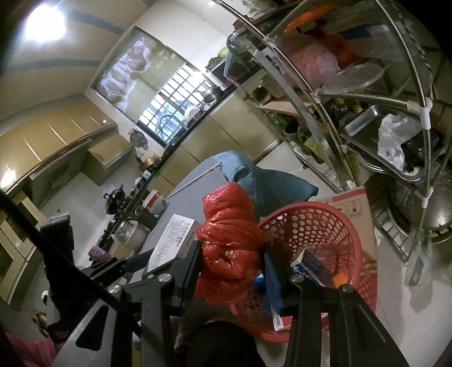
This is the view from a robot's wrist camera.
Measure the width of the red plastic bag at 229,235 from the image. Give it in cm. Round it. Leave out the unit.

4

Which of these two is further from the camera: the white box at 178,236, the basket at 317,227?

basket

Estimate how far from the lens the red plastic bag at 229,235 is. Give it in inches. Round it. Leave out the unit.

4

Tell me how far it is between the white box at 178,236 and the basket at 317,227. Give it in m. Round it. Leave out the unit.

0.25

